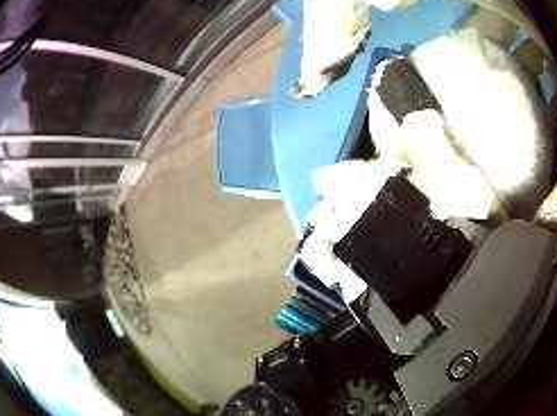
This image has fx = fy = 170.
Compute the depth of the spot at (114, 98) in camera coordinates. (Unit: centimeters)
95.0 cm.
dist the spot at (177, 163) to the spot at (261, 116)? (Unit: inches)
59.2 in.
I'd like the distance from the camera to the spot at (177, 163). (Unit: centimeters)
170.8 cm.
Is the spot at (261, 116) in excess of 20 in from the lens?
Yes.
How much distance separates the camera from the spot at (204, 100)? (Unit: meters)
1.339 m.
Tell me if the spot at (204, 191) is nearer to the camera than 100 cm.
No.
